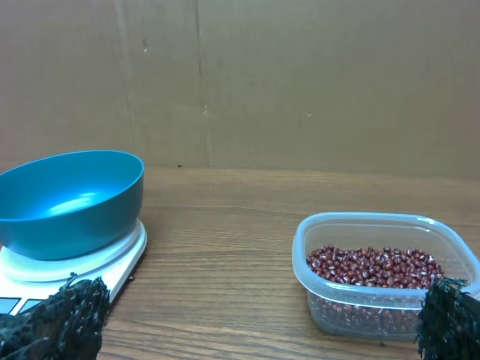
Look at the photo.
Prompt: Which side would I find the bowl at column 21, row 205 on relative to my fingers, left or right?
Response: Looks like left.

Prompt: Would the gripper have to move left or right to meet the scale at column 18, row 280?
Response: Left, judging by the image.

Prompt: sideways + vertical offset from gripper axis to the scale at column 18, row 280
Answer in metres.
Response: Move 0.250 metres left and 0.154 metres down.

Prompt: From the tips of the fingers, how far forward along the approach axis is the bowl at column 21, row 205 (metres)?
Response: Roughly 0.260 metres ahead of the tips.

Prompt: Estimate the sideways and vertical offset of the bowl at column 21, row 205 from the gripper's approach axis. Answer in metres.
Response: It's 0.294 metres left and 0.116 metres down in the gripper's frame.

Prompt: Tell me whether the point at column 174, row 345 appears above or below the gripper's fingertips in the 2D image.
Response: The point at column 174, row 345 appears below the gripper's fingertips in the 2D image.

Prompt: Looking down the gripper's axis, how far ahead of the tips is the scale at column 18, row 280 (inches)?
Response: 6.9 inches along the approach axis.

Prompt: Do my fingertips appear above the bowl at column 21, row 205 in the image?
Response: No.

